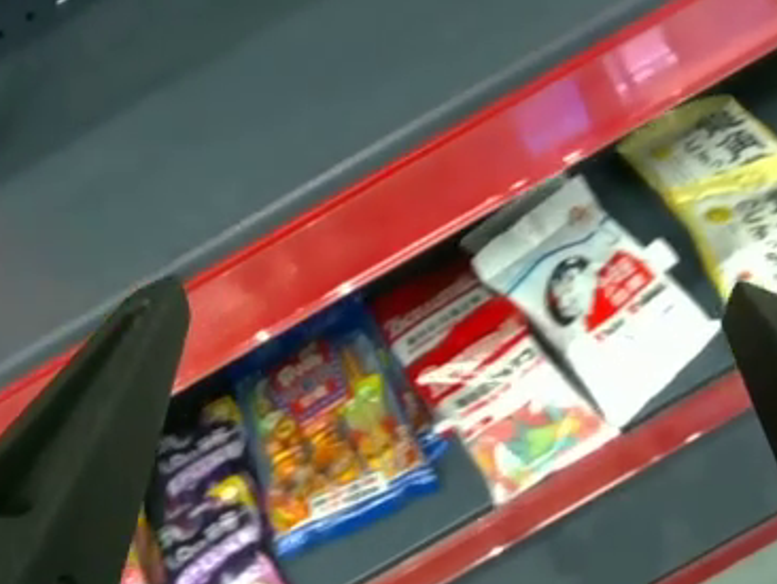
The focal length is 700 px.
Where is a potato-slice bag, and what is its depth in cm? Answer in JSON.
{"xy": [761, 215], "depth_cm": 66.8}
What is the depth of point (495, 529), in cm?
63.3
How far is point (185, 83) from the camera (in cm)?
37.8
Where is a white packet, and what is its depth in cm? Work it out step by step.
Pixel: (586, 281)
Opposite edges: (530, 213), (674, 375)
Apparent span = √((674 - 530)² + (375 - 213)²) = 217 px
Actual span ≈ 20.8 cm
Depth = focal length × actual span / apparent span = 700 × 20.8 / 217 = 67.1 cm
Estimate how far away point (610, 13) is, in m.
0.290
